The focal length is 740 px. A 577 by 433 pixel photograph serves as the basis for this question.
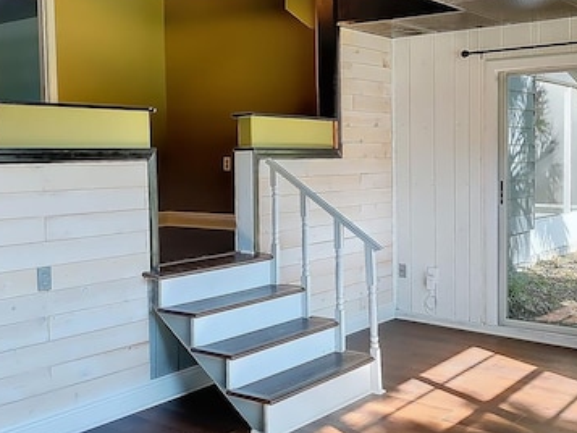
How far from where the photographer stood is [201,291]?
413cm

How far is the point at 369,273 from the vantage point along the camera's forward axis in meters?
4.10

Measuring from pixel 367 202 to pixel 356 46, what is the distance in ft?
3.86

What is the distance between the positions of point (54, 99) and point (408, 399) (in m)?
3.32

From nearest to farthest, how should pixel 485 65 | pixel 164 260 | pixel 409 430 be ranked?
pixel 409 430 < pixel 164 260 < pixel 485 65

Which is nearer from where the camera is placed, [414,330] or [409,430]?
[409,430]

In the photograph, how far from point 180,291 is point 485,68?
2.84 meters

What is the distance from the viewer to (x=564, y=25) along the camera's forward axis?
4.92 m

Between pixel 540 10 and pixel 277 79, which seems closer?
pixel 540 10

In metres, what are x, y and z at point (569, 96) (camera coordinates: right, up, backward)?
(1.96, 0.84, -5.09)

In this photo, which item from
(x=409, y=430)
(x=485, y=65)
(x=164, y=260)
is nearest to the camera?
(x=409, y=430)

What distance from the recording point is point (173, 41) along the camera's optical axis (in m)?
6.24

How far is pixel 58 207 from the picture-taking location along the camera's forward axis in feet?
11.6

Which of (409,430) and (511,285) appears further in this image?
(511,285)

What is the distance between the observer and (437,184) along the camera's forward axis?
18.6ft

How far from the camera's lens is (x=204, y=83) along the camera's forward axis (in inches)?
240

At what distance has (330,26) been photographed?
5.15 metres

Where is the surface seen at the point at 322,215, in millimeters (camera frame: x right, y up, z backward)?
(240, 7, -5209)

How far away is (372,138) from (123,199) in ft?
7.87

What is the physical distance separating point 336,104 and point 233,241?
1.23m

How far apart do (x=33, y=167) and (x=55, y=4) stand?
2.45m

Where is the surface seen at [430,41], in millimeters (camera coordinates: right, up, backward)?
(1085, 1337, -5592)

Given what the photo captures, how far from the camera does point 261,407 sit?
3555 millimetres
